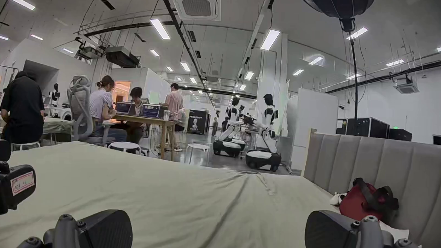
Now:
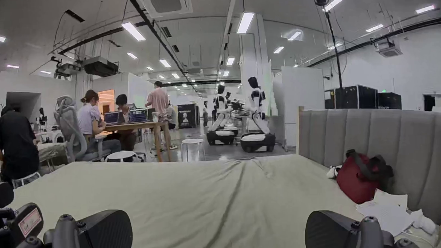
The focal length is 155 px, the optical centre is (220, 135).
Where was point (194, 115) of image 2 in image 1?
[204, 122]
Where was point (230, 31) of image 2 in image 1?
[254, 46]
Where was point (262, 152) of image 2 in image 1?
[266, 170]
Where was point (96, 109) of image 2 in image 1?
[109, 95]
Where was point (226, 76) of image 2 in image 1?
[242, 90]
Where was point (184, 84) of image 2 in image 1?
[200, 90]
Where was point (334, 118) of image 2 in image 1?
[346, 144]
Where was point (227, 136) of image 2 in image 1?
[233, 148]
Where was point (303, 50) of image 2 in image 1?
[322, 76]
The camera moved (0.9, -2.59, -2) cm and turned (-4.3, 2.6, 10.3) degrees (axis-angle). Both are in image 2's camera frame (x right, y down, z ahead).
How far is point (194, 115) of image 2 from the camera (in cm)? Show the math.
Match in image 1: (204, 122)
Lens distortion: small
With the camera's turn undone = (204, 122) rotated by (4.3, -2.6, -10.3) degrees = (194, 114)
Parallax in y = 114 − 115 = -1 px, too small to triangulate
Depth ≈ 747.5 cm
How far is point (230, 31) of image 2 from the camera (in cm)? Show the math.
Match in image 1: (254, 46)
Lens distortion: too large to triangulate
Depth ≈ 585.7 cm
